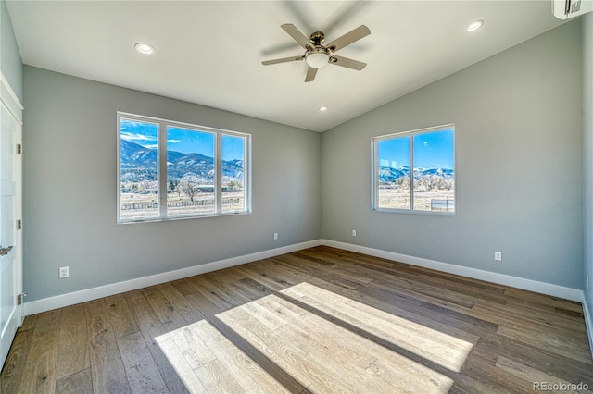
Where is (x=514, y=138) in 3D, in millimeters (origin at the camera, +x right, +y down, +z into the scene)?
(2922, -788, 3279)

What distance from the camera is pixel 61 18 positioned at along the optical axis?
7.01 ft

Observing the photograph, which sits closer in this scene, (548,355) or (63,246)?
(548,355)

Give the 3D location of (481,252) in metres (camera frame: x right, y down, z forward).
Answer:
(2.68, 0.81, 3.56)

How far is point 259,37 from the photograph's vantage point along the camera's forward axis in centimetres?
260

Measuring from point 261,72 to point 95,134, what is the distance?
2179mm

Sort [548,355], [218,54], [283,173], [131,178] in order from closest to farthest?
[548,355] → [218,54] → [131,178] → [283,173]

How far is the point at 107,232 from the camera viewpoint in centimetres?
306

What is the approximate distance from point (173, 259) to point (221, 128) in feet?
7.26

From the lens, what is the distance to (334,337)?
7.30 ft

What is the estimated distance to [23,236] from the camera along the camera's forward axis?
101 inches

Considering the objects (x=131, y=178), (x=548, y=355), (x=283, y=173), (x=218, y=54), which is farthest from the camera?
(x=283, y=173)

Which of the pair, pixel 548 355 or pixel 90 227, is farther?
pixel 90 227

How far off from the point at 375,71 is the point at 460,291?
3182 mm

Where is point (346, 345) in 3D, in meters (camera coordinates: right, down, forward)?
(0.43, 1.28, 2.11)

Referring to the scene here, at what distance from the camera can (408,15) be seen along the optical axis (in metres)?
2.54

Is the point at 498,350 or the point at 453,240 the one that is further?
the point at 453,240

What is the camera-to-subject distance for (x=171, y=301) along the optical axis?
2.93 meters

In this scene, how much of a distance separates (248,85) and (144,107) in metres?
1.45

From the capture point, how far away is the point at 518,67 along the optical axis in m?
3.24

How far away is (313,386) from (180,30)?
10.6 ft

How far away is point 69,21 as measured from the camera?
2170mm

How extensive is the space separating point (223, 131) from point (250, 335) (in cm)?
320
